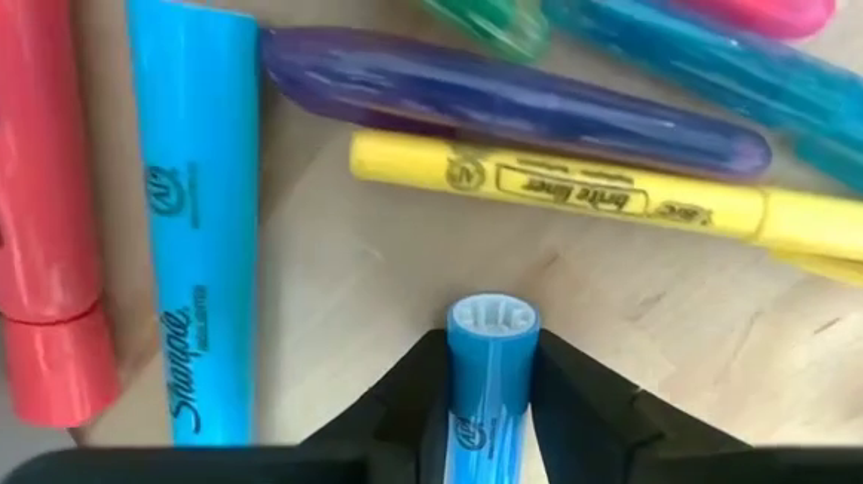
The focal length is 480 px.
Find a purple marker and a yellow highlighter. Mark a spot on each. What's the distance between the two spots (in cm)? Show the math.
Purple marker: pixel (511, 101), depth ≈ 7.9 cm
Yellow highlighter: pixel (623, 196), depth ≈ 8.5 cm
Gap across the image ≈ 2.5 cm
Depth gap = 8.5 - 7.9 = 0.6 cm
Total distance = sqrt(gap across the image^2 + depth gap^2) = sqrt(2.5^2 + 0.6^2) = 2.6 cm
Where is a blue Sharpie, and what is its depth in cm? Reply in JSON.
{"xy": [195, 208], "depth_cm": 7.9}
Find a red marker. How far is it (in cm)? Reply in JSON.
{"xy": [37, 208], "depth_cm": 8.0}
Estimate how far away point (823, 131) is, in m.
0.082
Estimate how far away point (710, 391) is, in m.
0.118
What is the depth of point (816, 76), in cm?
7.9
